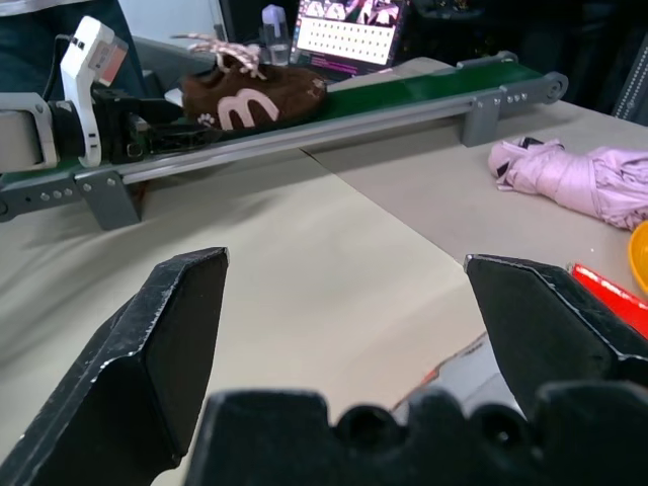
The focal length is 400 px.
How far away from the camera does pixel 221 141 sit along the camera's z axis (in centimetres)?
42.0

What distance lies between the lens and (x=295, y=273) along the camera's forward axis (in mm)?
368

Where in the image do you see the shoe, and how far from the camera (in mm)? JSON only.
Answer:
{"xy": [253, 96], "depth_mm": 408}

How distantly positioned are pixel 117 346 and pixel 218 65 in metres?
0.410

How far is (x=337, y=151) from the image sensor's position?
53.3cm

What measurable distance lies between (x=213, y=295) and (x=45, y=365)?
303 mm

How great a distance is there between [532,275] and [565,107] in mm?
646

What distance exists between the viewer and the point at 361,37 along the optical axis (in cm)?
78.6

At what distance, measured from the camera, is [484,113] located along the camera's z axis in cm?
49.1

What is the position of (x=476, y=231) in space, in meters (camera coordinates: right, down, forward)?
(0.156, -0.010, 0.399)

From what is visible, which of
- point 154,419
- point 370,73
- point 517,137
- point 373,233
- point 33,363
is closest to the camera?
point 154,419

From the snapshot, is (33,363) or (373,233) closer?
(33,363)

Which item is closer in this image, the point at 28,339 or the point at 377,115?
the point at 28,339

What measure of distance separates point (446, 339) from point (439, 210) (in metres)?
0.169

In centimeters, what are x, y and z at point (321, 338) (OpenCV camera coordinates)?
(0.2, 7.5, 31.1)

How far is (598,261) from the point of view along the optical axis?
35.5cm

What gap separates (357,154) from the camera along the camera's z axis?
52.7 centimetres

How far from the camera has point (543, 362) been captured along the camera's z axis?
7.2cm
